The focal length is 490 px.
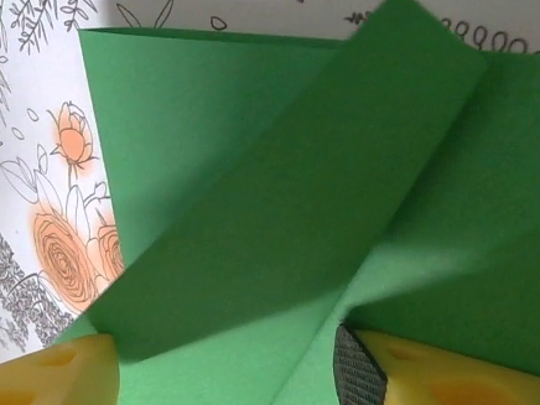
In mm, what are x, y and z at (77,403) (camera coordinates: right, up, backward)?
(-27, -28, -67)

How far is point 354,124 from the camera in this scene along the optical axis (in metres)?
0.070

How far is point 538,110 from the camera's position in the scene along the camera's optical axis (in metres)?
0.061

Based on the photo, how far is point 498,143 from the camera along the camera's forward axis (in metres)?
0.065

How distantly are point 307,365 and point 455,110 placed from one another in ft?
0.204

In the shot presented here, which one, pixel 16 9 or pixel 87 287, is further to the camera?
pixel 87 287

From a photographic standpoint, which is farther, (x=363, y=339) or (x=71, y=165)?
(x=71, y=165)

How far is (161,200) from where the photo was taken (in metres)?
0.110

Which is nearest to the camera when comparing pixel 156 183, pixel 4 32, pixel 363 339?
pixel 363 339

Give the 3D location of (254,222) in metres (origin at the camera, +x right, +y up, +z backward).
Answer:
(-0.003, -0.003, -0.079)

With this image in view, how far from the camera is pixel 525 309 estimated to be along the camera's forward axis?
73 mm

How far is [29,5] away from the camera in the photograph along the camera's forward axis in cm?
11.9

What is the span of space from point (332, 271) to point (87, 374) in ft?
0.138

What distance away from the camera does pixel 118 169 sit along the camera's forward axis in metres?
0.116

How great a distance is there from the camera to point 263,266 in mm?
84

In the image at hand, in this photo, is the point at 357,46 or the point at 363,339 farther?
the point at 363,339

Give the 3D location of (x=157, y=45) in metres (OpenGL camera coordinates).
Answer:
(-0.022, 0.031, -0.092)

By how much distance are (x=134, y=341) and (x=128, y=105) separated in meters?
0.050

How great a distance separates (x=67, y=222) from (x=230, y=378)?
8.3 centimetres

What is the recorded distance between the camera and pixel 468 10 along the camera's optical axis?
0.201 ft

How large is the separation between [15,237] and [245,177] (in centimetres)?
14.8

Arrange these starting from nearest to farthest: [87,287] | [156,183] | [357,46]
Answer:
[357,46]
[156,183]
[87,287]

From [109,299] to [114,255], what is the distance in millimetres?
55
